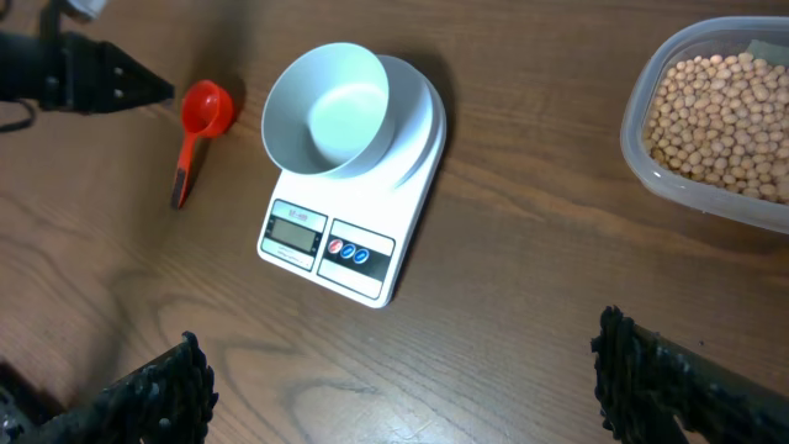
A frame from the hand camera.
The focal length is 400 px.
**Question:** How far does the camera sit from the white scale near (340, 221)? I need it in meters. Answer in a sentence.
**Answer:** The white scale near (340, 221) appears at a camera distance of 0.367 meters.

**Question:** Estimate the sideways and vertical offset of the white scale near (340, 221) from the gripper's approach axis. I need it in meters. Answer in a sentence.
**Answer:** The in-plane displacement from the gripper axis to the white scale near (340, 221) amounts to 0.047 meters left and 0.082 meters down.

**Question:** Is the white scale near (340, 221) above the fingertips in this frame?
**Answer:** Yes.

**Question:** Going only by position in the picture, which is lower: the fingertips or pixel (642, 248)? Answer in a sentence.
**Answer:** The fingertips are lower in the picture.

